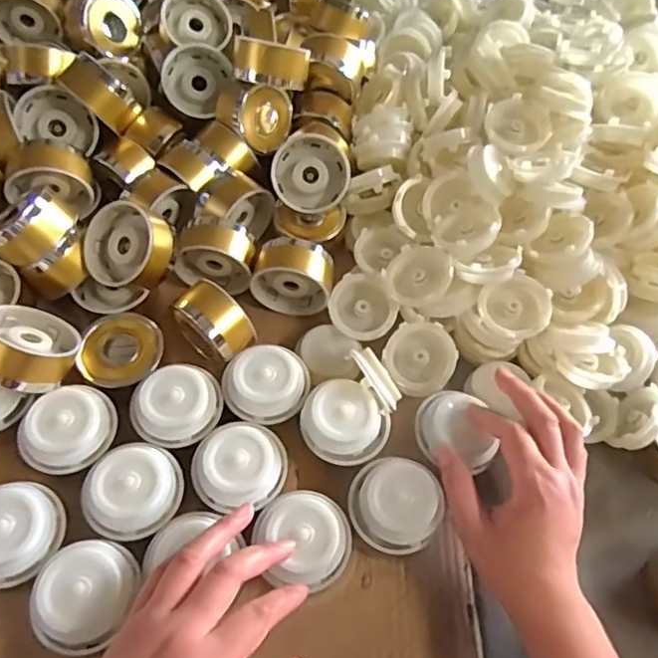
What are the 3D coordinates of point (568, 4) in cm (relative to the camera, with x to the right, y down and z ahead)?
(28.3, -38.3, 71.4)

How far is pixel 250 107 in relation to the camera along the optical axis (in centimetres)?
54.5

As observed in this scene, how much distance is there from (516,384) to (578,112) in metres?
0.259

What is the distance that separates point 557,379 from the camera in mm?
500

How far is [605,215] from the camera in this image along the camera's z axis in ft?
1.717

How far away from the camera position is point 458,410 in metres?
0.452

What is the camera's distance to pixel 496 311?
50.5cm

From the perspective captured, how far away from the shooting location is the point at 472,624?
426 mm

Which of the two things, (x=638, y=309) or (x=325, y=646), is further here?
(x=638, y=309)

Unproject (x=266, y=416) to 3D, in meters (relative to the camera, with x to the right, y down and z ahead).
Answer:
(-0.046, 0.065, 0.453)

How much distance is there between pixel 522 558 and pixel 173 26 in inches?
22.02

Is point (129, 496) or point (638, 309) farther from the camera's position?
point (638, 309)

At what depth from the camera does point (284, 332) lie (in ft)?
1.729

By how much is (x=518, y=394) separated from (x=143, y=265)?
0.292 m

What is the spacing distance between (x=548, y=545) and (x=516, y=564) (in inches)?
0.95

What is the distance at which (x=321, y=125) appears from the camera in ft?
1.911

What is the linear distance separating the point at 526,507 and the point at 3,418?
363 millimetres

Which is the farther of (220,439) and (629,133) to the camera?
(629,133)

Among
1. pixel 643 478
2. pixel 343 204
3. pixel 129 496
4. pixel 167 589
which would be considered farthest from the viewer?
pixel 343 204

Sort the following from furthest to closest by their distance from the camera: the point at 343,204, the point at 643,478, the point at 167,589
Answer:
the point at 343,204, the point at 643,478, the point at 167,589

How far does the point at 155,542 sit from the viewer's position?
40.3 centimetres

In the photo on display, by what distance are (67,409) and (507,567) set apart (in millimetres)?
313

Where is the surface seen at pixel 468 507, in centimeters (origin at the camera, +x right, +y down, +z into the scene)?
(9.3, 11.9, 40.6)
